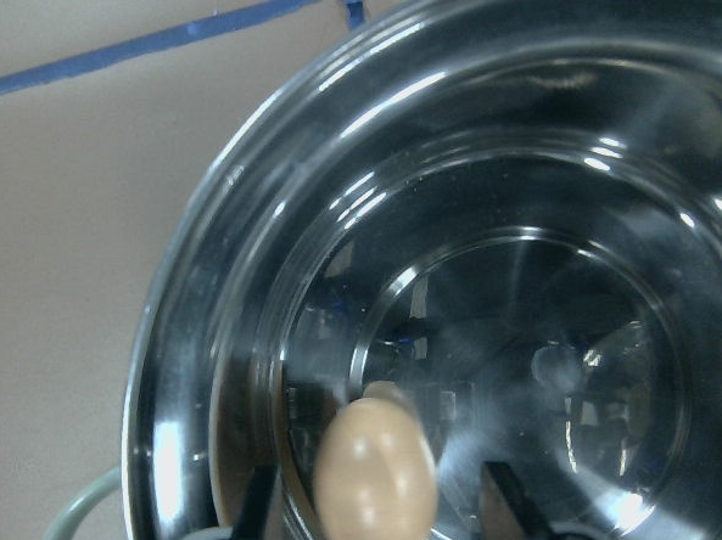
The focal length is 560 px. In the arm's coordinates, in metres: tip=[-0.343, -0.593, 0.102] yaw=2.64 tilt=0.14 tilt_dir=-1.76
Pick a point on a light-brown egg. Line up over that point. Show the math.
Light-brown egg: pixel (374, 471)
Spot straight below the gripper: (376, 469)
Offset right in the image ≈ -0.001 m
Offset up in the image ≈ 0.000 m
Image right, in the arm's axes = (cos(yaw), sin(yaw)) = (cos(2.64), sin(2.64)) = (-0.877, 0.481)
Image up, in the arm's axes = (-sin(yaw), cos(yaw)) = (-0.481, -0.877)
Move = offset right × image right + offset up × image up = -0.001 × (-0.877, 0.481) + 0.000 × (-0.481, -0.877) = (0.001, 0.000) m
New position = tip + move = (-0.343, -0.593) + (0.001, 0.000) = (-0.342, -0.593) m
Distance to move = √(0.001² + 0.000²) = 0.001 m
Already lined up (within 0.02 m)? 0.001 < 0.02, so yes
